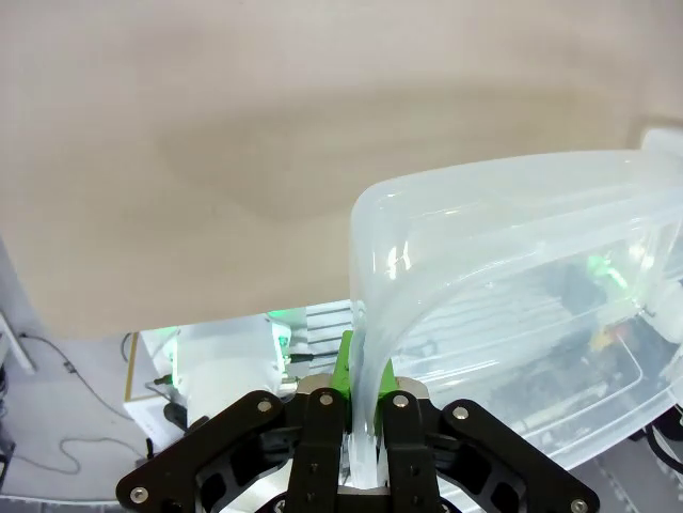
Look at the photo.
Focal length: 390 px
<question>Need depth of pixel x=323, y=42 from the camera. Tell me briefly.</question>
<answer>From where the picture was taken, pixel x=323, y=42 is about 24.4 cm away.</answer>
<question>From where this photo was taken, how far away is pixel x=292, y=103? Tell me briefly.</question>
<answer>The distance between the lens and pixel x=292, y=103 is 26.4 cm.</answer>
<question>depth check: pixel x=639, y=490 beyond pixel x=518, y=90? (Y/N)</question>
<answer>Y</answer>
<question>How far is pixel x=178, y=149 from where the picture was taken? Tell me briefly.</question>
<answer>Looking through the camera, pixel x=178, y=149 is about 25.8 cm away.</answer>
